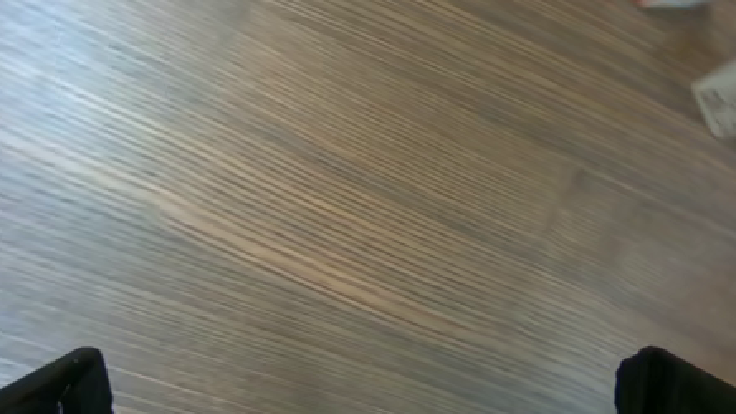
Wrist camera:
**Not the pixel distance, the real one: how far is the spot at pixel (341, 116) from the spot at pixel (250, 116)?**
0.038 m

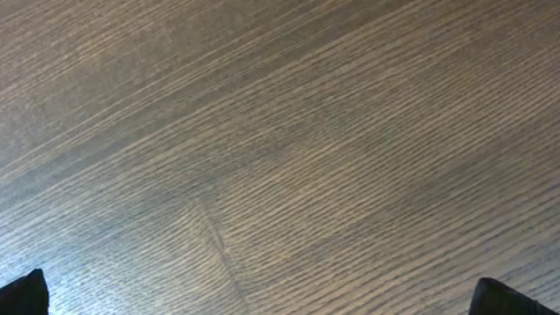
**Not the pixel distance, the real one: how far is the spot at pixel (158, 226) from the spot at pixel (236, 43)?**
0.109 m

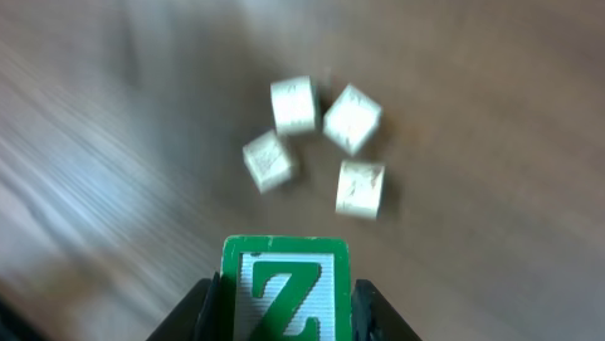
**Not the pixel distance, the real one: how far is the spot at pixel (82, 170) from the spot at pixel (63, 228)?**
0.063 m

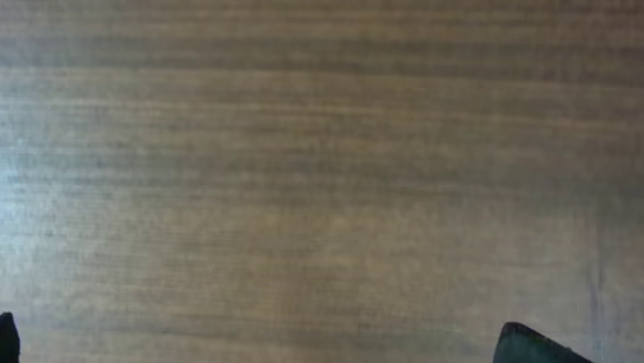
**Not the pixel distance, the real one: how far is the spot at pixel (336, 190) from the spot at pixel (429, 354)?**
0.066 m

